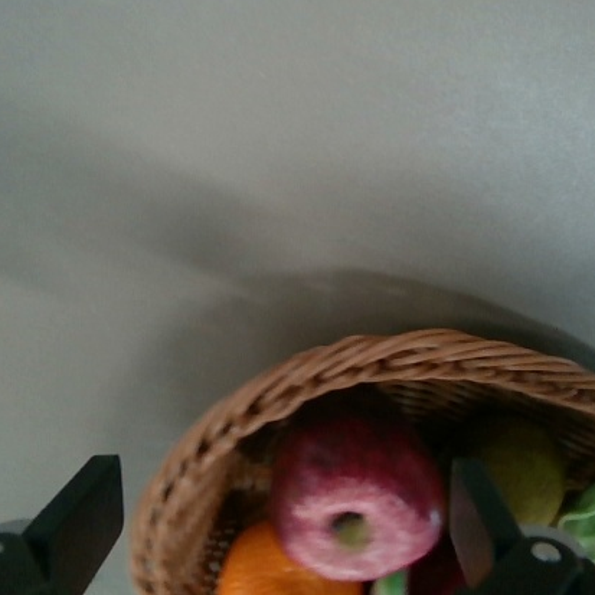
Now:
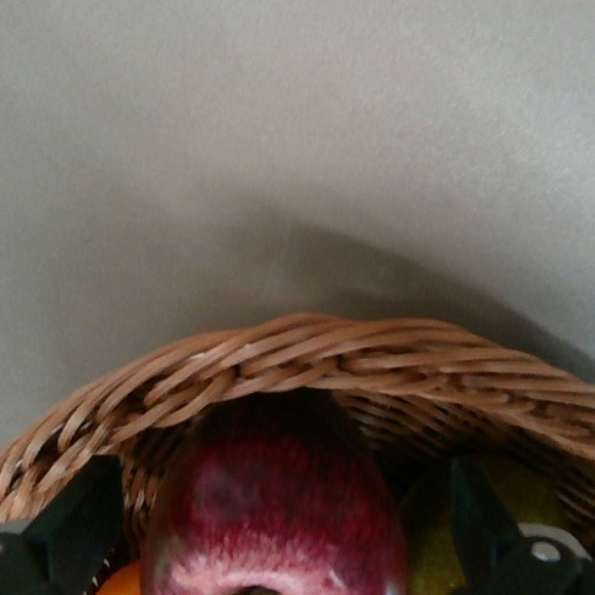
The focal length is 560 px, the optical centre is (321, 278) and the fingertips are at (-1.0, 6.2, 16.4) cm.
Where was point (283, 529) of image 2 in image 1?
[359, 473]
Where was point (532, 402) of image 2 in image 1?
[511, 372]
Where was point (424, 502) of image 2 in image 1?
[454, 453]
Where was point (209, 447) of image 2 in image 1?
[304, 429]
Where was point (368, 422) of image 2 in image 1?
[407, 403]
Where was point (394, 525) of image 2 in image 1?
[432, 466]
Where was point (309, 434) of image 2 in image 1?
[367, 414]
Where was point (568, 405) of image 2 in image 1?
[536, 371]
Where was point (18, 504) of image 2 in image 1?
[184, 484]
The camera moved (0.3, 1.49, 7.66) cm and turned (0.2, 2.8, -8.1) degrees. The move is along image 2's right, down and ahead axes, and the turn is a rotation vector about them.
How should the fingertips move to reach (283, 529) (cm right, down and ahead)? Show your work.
Match in image 1: (359, 473)
Lens distortion: small
With the camera's turn undone = (359, 473) rotated by (-0.2, -2.8, 8.1) degrees = (304, 476)
Disparity in y = 476 - 529 = -53 px
Pixels from centre = 476 - 278 = 198 px
Depth = (focal length * move down - pixels from centre * move ahead) / disparity = (560 * 1.49 - 198 * 7.66) / (-53) = (834.4 - 1516.68) / (-53) = -682.28 / (-53) = 12.9 cm
Right of the camera = (x - centre x) * depth / focal length = (283 - 321) * 12.9 / 560 = -0.9 cm
Down from the camera = (y - centre y) * depth / focal length = (529 - 278) * 12.9 / 560 = 5.8 cm
Offset = (right, down, depth) - fingertips = (-0.9, 5.8, 12.9) - (-1.0, 6.2, 16.4) = (0.1, -0.4, -3.5) cm
Between the fingers? maybe
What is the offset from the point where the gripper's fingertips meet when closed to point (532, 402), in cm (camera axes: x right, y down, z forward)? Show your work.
Match in image 1: (511, 372)
Lens distortion: small
With the camera's turn undone = (511, 372) rotated by (-0.2, -2.8, 8.1) degrees = (466, 396)
Disparity in x = 466 - 532 = -66 px
Pixels from centre = 466 - 321 = 145 px
Depth = (focal length * move right - pixels from centre * move ahead) / disparity = (560 * 0.3 - 145 * 7.66) / (-66) = (168 - 1110.7) / (-66) = -942.7 / (-66) = 14.3 cm
Right of the camera = (x - centre x) * depth / focal length = (532 - 321) * 14.3 / 560 = 5.4 cm
Down from the camera = (y - centre y) * depth / focal length = (402 - 278) * 14.3 / 560 = 3.2 cm
Offset = (right, down, depth) - fingertips = (5.4, 3.2, 14.3) - (-1.0, 6.2, 16.4) = (6.4, -3.0, -2.1) cm
Between the fingers? no
